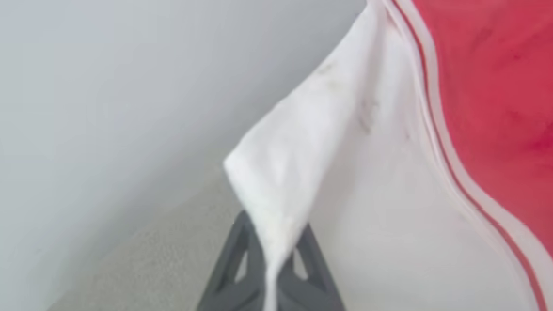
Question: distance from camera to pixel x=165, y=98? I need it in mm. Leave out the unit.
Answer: 558

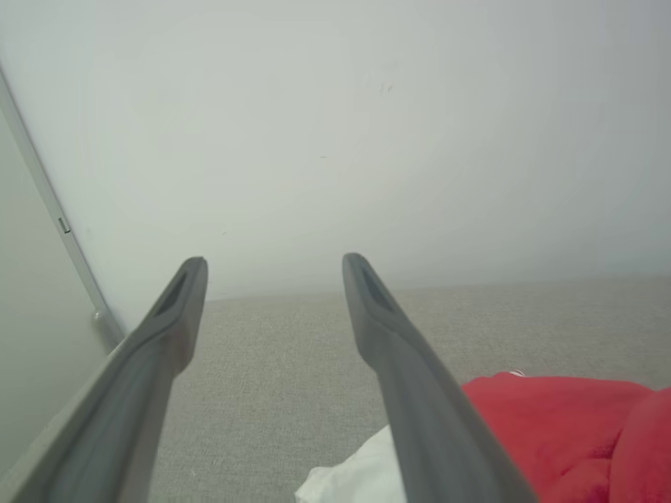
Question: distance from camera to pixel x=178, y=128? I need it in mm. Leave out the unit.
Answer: 553

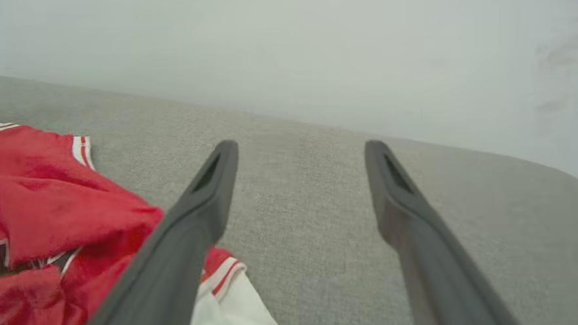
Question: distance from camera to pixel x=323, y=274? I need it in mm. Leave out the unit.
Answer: 230

